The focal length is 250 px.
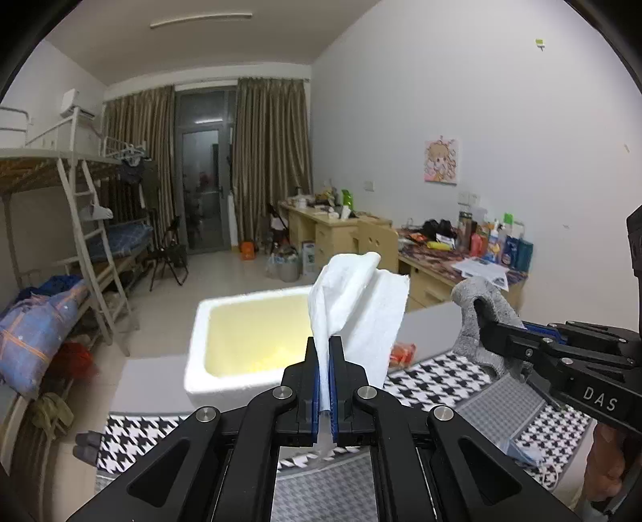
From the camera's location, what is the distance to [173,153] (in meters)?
2.773

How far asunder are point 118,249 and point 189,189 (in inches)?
60.97

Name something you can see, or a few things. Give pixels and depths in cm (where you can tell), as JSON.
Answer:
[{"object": "open white foam box", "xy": [245, 341], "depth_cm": 34.3}, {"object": "white tissue", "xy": [357, 305], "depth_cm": 15.1}, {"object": "blue face mask", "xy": [526, 450]}, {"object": "sock", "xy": [469, 299], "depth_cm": 11.3}]

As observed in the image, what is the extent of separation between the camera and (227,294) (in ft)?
7.741

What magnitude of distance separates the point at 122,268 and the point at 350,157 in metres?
2.702

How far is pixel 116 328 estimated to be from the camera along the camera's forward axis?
162.4 cm

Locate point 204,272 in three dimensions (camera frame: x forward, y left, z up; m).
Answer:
(2.885, 1.502, 0.094)

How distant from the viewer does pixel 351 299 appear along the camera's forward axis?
0.145 m

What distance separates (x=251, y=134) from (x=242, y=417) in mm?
3857

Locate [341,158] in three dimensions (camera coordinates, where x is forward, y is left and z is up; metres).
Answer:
(2.674, -0.221, 1.424)

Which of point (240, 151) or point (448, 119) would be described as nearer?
point (448, 119)

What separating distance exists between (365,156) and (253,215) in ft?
6.443

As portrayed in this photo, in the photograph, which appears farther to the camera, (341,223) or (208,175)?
(208,175)

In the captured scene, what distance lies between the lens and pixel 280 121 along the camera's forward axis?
10.370 ft

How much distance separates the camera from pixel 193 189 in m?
3.233

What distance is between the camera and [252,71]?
2.660 m

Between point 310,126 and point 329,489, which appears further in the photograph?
point 310,126

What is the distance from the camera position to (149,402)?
1.010ft
